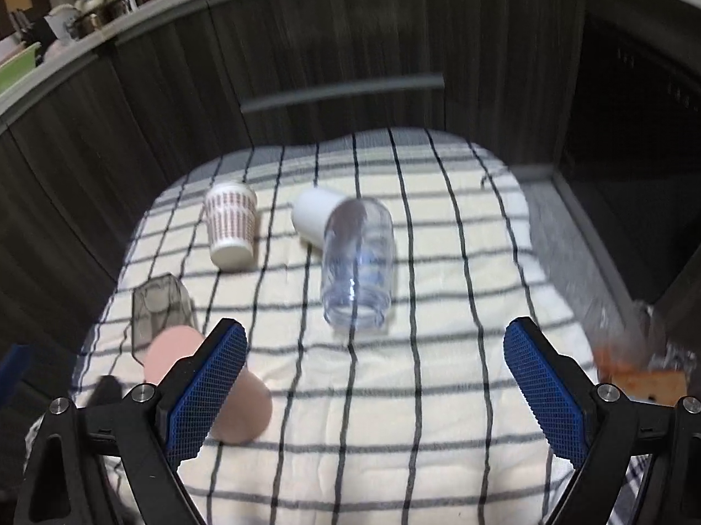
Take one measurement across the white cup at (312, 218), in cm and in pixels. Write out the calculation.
Actual size ≈ 6.2 cm
Endpoints: (303, 238), (327, 188)
Size in the image = √((327 - 303)² + (238 - 188)²) = 55 px
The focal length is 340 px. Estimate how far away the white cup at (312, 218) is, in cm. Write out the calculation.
Distance from the camera = focal length × actual size / size in the image = 340 × 6.2 / 55 = 38.3 cm
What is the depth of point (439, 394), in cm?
26.7
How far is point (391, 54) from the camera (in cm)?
82.6
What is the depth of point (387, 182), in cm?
47.6
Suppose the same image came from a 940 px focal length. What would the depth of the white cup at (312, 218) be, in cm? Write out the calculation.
Distance from the camera = focal length × actual size / size in the image = 940 × 6.2 / 55 = 106.0 cm
